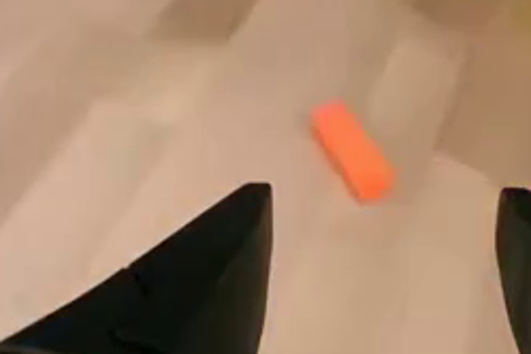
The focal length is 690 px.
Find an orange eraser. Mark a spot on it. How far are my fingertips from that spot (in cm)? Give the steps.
Where the fingertips would meet: pixel (381, 215), depth ≈ 11.0 cm
Orange eraser: pixel (357, 154), depth ≈ 39.0 cm
Forward = object depth − fingertip depth = 39.0 − 11.0 = 28.0 cm
Right of the fingertips ≈ 1.2 cm
Down from the fingertips ≈ 1.5 cm
Distance = √(forward² + right² + down²) = √(28.0² + 1.2² + 1.5²) = 28.1 cm
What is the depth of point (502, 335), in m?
0.35
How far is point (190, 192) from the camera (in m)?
0.37
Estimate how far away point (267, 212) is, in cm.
9.7
